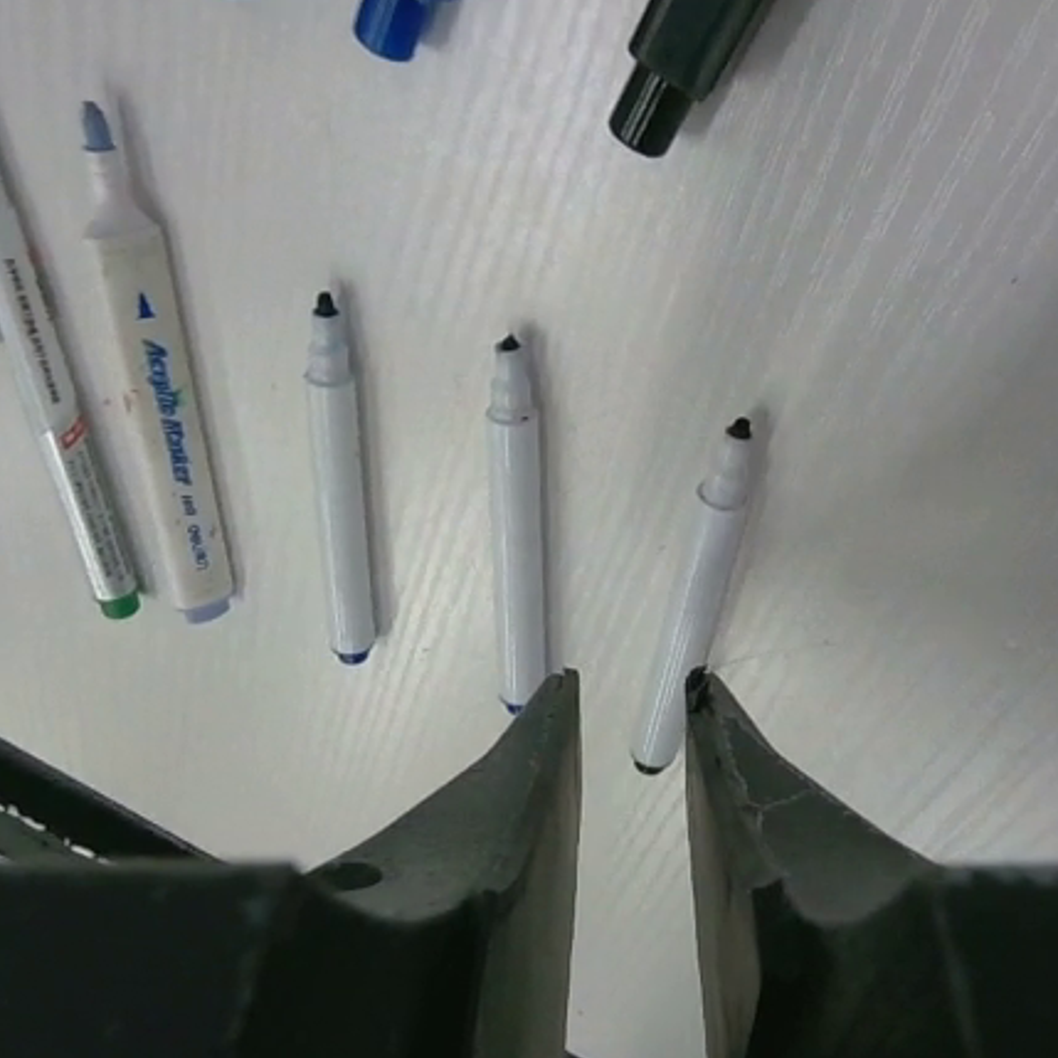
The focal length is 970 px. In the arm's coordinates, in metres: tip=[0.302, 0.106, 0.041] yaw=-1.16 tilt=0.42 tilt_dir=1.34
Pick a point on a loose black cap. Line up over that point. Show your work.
Loose black cap: pixel (684, 57)
Going straight down, the gripper lands at: (694, 570)
Gap right in the picture ≈ -0.001 m
Gap up in the picture ≈ 0.085 m
Picture right, in the arm's axes = (cos(yaw), sin(yaw)) = (cos(-1.16), sin(-1.16)) = (0.399, -0.917)
Picture up, in the arm's axes = (-sin(yaw), cos(yaw)) = (0.917, 0.399)
Move = gap right × picture right + gap up × picture up = -0.001 × (0.399, -0.917) + 0.085 × (0.917, 0.399) = (0.078, 0.035) m
Goal = tip + move = (0.302, 0.106) + (0.078, 0.035) = (0.380, 0.141) m
Length of the move = √(0.078² + 0.035²) = 0.085 m
Lined up already (within 0.02 m)? 0.085 ≥ 0.02, so no
